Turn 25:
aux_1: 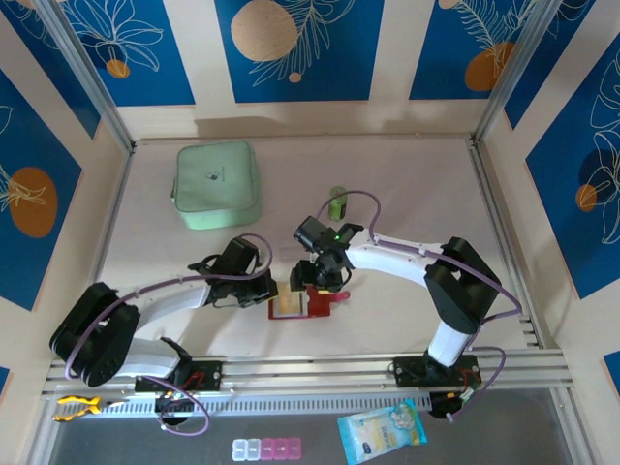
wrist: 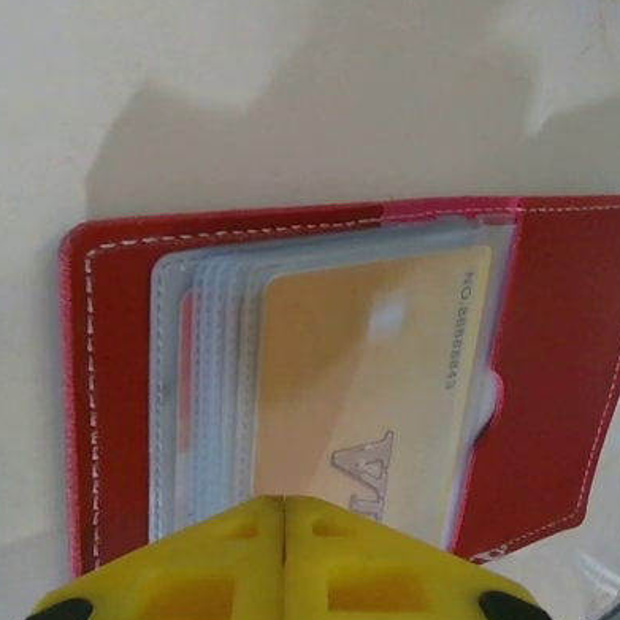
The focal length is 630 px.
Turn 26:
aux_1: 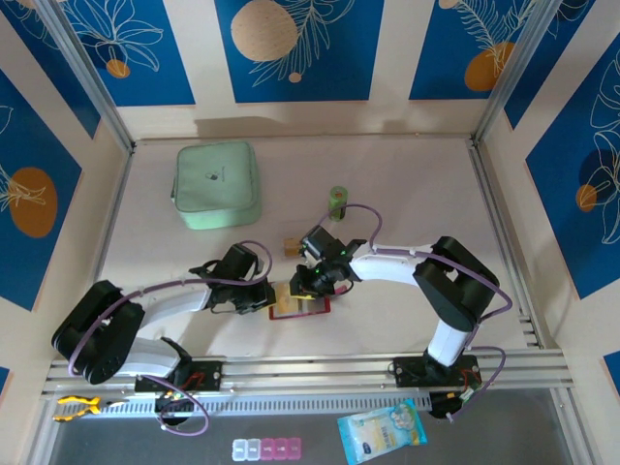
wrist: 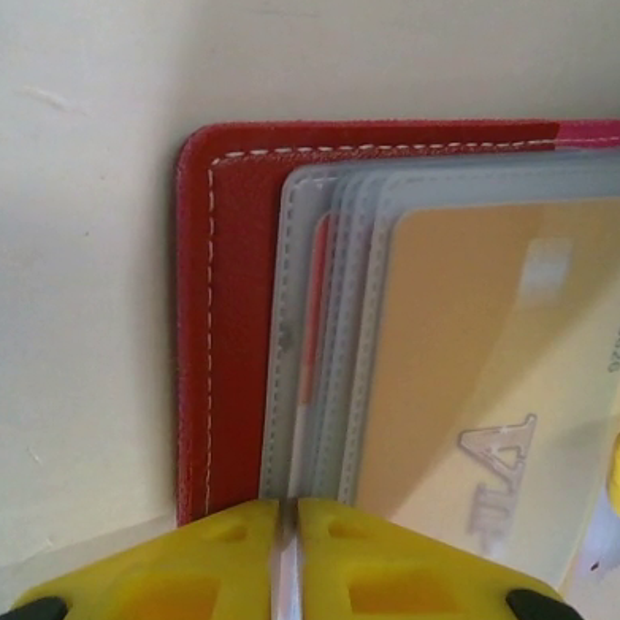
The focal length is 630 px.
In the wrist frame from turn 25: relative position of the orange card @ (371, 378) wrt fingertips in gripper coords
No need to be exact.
Right 15 mm / up 11 mm / forward 24 mm.

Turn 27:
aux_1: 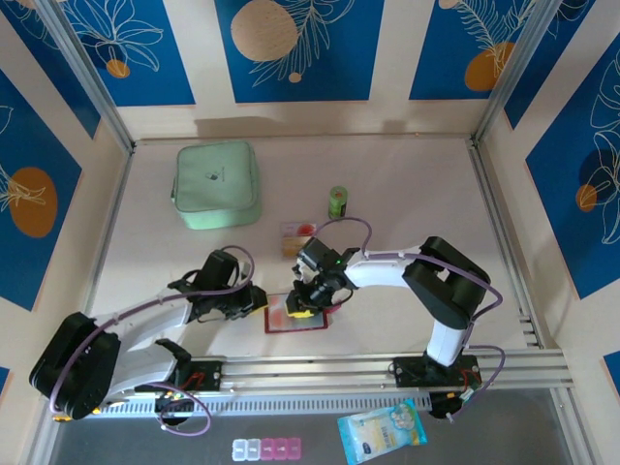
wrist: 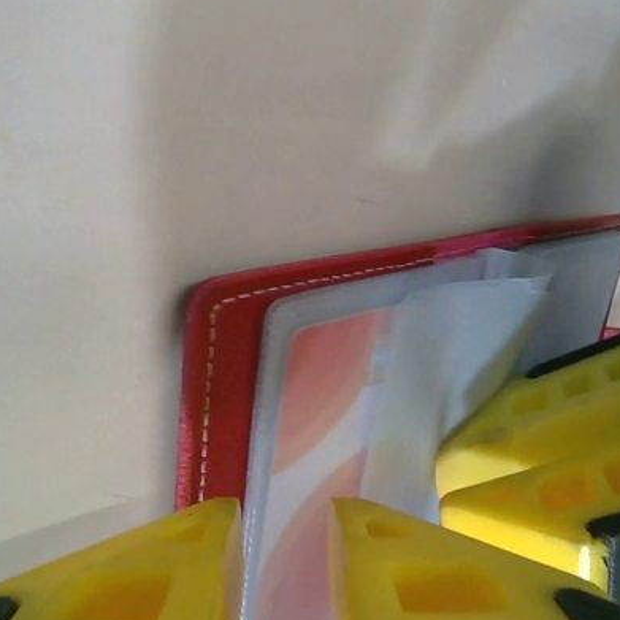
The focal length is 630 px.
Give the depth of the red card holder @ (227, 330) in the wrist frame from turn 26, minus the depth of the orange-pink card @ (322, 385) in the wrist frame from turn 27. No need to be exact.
-38 mm.

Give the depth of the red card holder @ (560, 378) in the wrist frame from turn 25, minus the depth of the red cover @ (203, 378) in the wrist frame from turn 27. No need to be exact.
69 mm.

